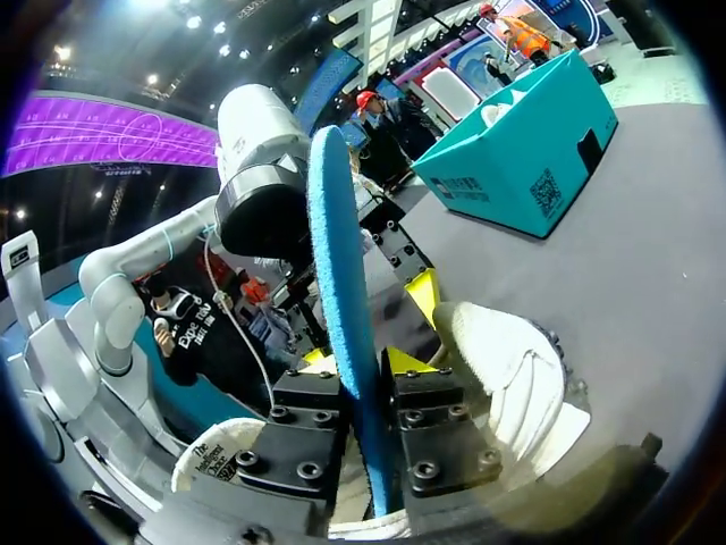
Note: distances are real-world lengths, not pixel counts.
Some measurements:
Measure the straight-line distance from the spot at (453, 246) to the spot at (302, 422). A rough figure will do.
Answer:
40 cm
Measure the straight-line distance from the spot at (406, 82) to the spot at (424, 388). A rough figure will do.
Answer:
819 cm
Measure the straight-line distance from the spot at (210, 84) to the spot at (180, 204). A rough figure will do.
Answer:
309 cm
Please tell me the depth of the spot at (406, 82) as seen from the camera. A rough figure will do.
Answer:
592 cm
